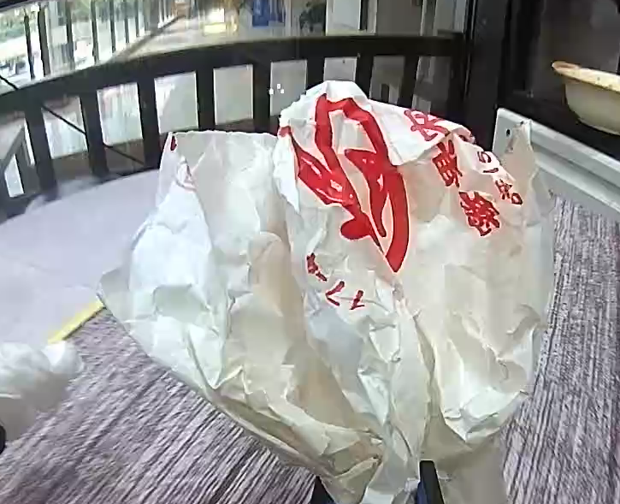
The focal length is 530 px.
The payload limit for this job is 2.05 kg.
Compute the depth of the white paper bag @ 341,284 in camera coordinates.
approximately 100 mm
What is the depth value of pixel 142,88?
approximately 1188 mm
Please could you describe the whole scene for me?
A large, crumpled white paper bag with red printing fills the middle of the view, above a streaky purple-grey surface. Behind it are a pale rounded surface and a dark railing, with a bright, window-lined area beyond. A crumpled white item is at the left edge, and part of a pale bowl-like object is at the upper right.
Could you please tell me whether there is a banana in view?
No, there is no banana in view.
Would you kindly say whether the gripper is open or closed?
I can't tell for certain, because most of the gripper is hidden and only small dark parts show at the bottom edge.
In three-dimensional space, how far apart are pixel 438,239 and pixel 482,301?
approximately 18 mm
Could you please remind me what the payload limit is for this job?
2.05 kg
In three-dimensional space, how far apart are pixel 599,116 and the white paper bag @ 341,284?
approximately 685 mm
